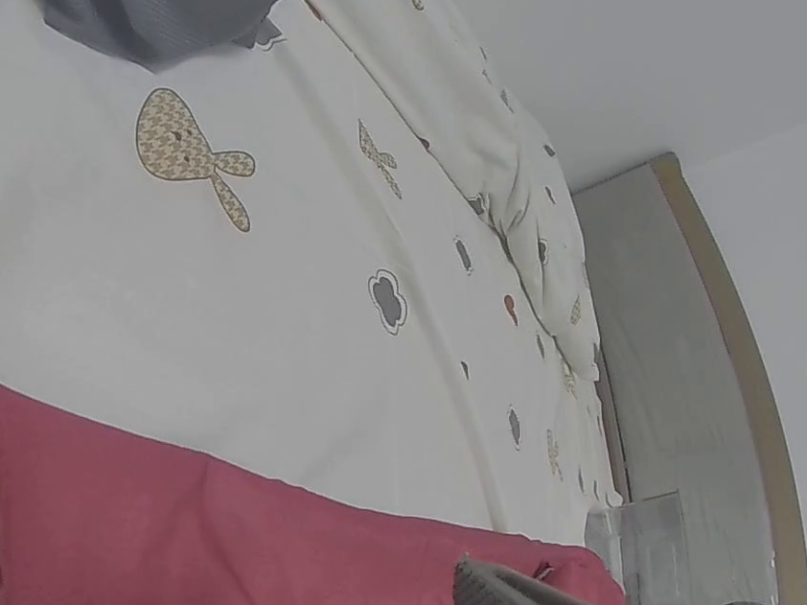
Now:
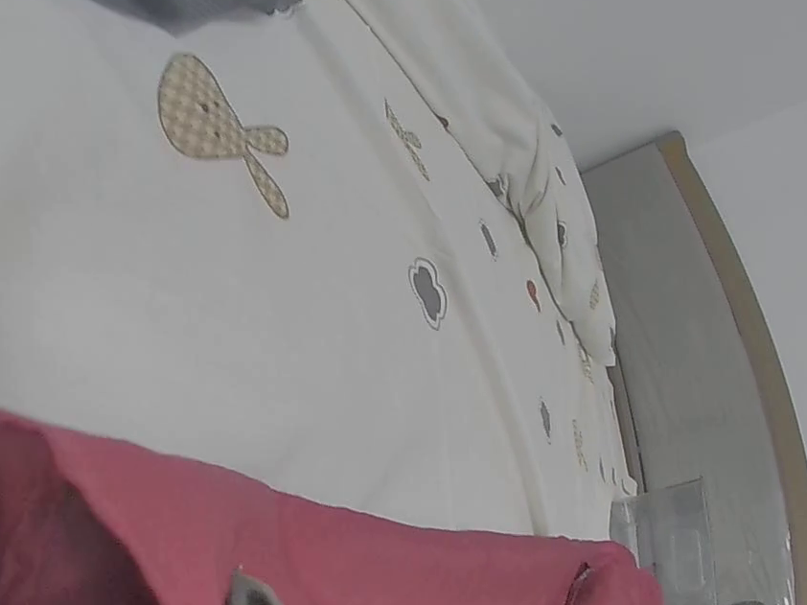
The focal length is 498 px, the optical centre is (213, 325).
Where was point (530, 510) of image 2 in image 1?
[489, 508]
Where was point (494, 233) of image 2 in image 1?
[470, 249]
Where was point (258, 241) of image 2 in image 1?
[217, 250]
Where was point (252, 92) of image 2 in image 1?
[224, 121]
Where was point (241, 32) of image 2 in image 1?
[218, 65]
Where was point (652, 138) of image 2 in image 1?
[646, 160]
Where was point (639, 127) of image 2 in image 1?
[634, 148]
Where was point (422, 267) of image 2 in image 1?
[383, 277]
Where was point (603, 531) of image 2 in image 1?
[577, 538]
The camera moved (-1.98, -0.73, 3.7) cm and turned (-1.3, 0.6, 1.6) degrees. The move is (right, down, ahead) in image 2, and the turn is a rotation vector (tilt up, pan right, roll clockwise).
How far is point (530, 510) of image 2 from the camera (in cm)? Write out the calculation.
Same point in image 1: (489, 508)
Lens distortion: too large to triangulate
Estimated depth ≈ 34.1 cm
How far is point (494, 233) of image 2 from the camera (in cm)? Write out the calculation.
Same point in image 1: (470, 249)
Lens distortion: too large to triangulate
Estimated depth ≈ 51.7 cm
